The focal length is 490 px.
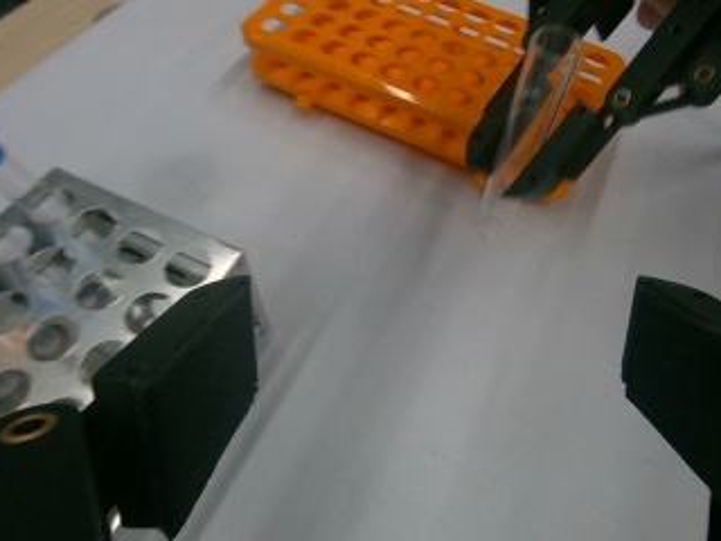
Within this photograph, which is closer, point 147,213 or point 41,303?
point 41,303

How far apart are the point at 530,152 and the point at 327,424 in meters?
0.160

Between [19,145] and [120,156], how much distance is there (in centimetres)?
6.6

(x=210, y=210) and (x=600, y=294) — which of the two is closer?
(x=600, y=294)

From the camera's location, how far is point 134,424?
2.58 inches

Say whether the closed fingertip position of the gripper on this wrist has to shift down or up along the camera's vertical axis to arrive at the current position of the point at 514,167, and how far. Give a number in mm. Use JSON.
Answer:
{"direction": "up", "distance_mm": 45}

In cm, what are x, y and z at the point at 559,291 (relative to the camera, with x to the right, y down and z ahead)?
(12.0, 1.3, 28.4)

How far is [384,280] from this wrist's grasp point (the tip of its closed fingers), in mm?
174

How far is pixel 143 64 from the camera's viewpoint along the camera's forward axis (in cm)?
37.9

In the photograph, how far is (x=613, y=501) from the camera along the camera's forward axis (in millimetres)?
226

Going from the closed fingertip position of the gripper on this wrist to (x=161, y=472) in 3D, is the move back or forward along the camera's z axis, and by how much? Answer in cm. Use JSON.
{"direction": "back", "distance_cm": 4.4}

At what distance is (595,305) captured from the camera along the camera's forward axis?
0.280 m

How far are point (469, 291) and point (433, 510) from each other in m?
0.119

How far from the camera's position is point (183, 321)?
0.082m

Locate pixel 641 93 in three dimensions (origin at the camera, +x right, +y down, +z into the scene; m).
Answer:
(0.088, -0.056, 0.146)

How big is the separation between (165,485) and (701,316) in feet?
0.277

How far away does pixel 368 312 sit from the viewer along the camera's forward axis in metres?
0.276

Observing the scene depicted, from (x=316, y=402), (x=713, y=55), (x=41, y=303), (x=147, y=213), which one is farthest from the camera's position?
(x=316, y=402)

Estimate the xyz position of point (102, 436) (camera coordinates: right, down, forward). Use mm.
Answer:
(-34, 22, 67)

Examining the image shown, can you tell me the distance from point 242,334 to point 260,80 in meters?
0.324

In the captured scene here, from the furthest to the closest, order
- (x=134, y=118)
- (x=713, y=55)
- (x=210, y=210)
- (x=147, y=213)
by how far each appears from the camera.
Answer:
(x=134, y=118), (x=210, y=210), (x=147, y=213), (x=713, y=55)

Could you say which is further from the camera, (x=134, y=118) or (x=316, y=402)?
(x=134, y=118)

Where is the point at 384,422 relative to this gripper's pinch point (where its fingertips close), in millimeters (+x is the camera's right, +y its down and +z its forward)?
(-6, 69, 133)

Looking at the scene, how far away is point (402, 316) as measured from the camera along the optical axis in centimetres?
27.5

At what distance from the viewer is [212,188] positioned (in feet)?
1.049

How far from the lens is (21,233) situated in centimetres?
21.0

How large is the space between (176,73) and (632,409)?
0.379m
